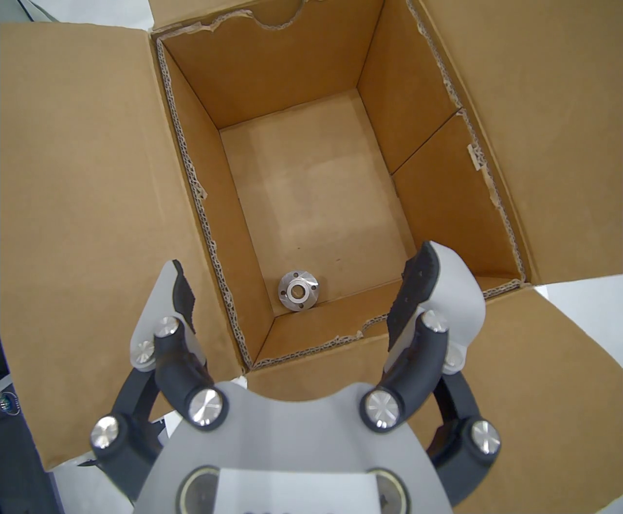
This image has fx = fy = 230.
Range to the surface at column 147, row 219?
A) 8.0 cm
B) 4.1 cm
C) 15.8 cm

C

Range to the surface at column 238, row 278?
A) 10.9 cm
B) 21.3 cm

B

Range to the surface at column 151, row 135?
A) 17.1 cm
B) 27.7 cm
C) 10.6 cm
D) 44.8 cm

A

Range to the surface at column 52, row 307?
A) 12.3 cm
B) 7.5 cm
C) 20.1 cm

A

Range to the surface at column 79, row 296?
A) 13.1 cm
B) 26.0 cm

A

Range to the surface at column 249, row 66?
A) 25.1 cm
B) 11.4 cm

A

